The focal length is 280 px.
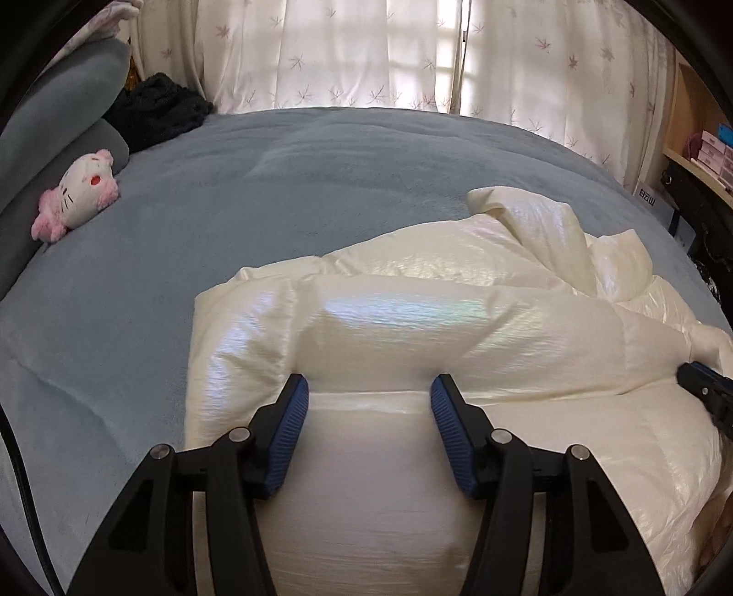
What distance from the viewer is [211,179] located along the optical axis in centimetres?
36.4

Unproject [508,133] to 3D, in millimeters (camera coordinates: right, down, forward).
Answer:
(437, -547, 669)

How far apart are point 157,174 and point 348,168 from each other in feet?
1.331

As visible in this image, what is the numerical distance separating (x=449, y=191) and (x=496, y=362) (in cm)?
27.8

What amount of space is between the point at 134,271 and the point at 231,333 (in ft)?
0.726

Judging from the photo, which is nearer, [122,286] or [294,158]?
[122,286]

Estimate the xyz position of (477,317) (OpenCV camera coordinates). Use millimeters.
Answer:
(51, 3, 124)

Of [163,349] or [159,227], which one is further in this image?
[159,227]

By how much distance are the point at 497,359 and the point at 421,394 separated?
0.126 ft

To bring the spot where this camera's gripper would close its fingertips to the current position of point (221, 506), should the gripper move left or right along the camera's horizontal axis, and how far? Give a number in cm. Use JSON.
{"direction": "left", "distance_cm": 3.2}

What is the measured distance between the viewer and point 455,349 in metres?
0.120

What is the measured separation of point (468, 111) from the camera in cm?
82.9

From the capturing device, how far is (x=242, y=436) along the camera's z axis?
0.232 ft

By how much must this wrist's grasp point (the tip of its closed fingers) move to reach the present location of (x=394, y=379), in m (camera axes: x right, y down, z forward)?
(0.012, -0.006, -0.011)

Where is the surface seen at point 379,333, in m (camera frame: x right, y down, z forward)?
(0.005, 0.010, 0.122)

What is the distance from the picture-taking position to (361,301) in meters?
0.128

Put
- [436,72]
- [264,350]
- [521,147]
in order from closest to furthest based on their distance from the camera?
[264,350] < [521,147] < [436,72]

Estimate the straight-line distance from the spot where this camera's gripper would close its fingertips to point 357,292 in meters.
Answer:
0.044

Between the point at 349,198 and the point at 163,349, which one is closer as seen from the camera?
the point at 163,349

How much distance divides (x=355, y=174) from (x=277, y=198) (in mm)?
111

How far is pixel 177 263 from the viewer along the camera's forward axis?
0.234m

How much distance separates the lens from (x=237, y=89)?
0.790 meters

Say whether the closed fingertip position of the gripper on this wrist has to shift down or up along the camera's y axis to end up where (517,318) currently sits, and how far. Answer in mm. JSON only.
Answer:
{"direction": "up", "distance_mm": 31}

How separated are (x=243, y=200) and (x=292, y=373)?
28.7 centimetres

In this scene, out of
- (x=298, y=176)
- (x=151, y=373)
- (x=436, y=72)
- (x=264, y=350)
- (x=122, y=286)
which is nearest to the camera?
(x=264, y=350)

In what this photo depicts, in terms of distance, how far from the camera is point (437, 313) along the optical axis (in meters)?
0.124

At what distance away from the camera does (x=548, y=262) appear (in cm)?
18.3
